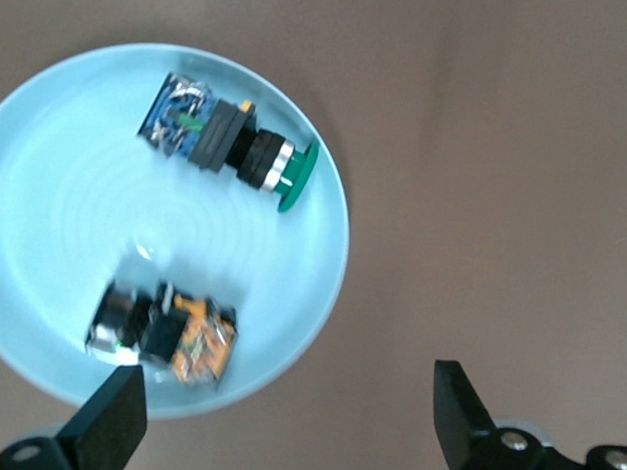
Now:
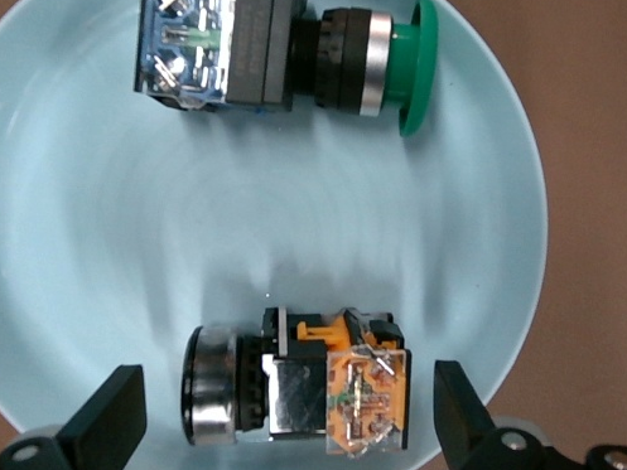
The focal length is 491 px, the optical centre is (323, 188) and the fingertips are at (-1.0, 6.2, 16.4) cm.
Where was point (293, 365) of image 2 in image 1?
[167, 318]
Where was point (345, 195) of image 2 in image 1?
[233, 230]
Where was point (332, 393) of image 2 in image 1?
[183, 341]
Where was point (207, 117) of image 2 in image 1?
[168, 155]
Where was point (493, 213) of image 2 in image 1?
[314, 270]
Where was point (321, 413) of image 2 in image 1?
[171, 350]
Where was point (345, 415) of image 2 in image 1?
[185, 356]
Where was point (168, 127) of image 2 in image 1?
[140, 151]
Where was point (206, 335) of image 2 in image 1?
[118, 285]
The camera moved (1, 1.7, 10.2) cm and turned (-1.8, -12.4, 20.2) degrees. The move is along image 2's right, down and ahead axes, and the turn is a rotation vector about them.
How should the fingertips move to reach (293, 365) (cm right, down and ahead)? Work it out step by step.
Same point in image 1: (167, 318)
Lens distortion: small
Without the rotation = (167, 318) rotated by (1.8, 12.4, -20.2) degrees = (326, 324)
Disparity in y = 324 - 365 = -41 px
Pixels from centre = 324 - 188 = 136 px
Depth = (focal length · move down - pixels from centre · move ahead) / disparity = (491 · 1.7 - 136 · 10.2) / (-41) = (834.7 - 1387.2) / (-41) = -552.5 / (-41) = 13.5 cm
Right of the camera = (x - centre x) · depth / focal length = (293 - 323) · 13.5 / 491 = -0.8 cm
Down from the camera = (y - centre y) · depth / focal length = (365 - 188) · 13.5 / 491 = 4.9 cm
Offset = (right, down, depth) - fingertips = (-0.8, 4.9, 13.5) - (-1.0, 6.2, 16.4) = (0.2, -1.3, -2.9) cm
Between the fingers? maybe
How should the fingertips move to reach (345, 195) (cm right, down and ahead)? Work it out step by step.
Same point in image 1: (233, 230)
Lens distortion: small
Without the rotation = (233, 230) rotated by (1.8, 12.4, -20.2) degrees = (355, 224)
Disparity in y = 224 - 195 = 29 px
Pixels from centre = 224 - 188 = 36 px
Depth = (focal length · move down - pixels from centre · move ahead) / disparity = (491 · 1.7 - 36 · 10.2) / 29 = (834.7 - 367.2) / 29 = 467.5 / 29 = 16.1 cm
Right of the camera = (x - centre x) · depth / focal length = (345 - 323) · 16.1 / 491 = 0.7 cm
Down from the camera = (y - centre y) · depth / focal length = (195 - 188) · 16.1 / 491 = 0.2 cm
Offset = (right, down, depth) - fingertips = (0.7, 0.2, 16.1) - (-1.0, 6.2, 16.4) = (1.7, -6.0, -0.3) cm
Between the fingers? no
